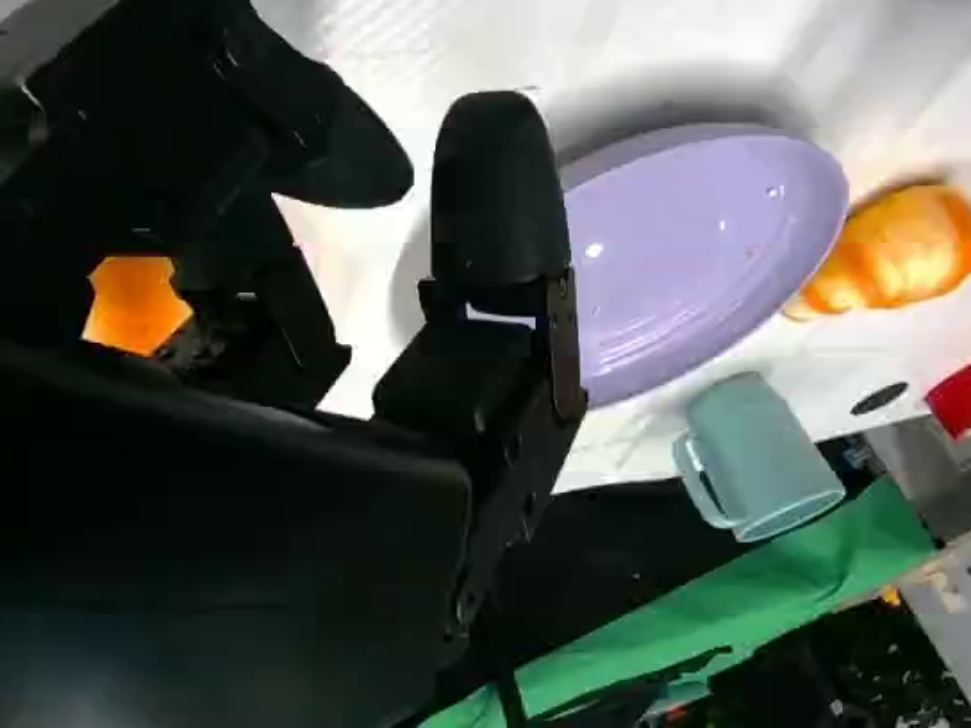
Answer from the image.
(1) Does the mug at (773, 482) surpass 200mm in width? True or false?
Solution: False
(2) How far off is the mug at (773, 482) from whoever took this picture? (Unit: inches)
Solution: ~17.2in
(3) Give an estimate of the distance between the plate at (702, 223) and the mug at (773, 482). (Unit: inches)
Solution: ~8.3in
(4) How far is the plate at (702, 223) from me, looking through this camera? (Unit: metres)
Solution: ~0.312m
